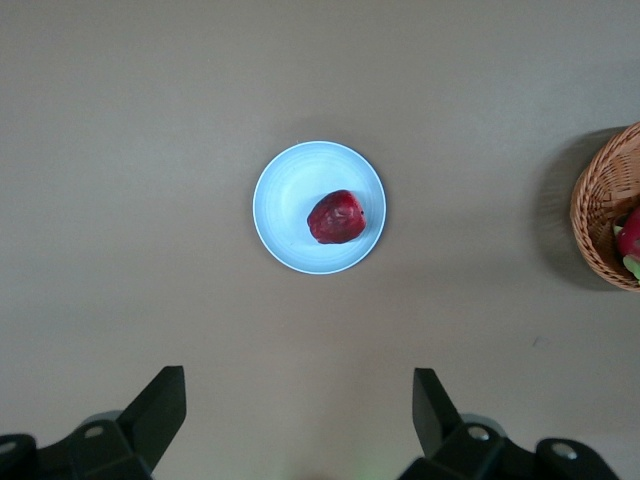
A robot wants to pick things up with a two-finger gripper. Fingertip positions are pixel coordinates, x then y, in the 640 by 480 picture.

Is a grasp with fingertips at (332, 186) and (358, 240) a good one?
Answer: Yes

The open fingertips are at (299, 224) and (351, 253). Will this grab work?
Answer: No

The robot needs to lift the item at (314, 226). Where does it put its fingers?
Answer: [[317, 197], [357, 241]]

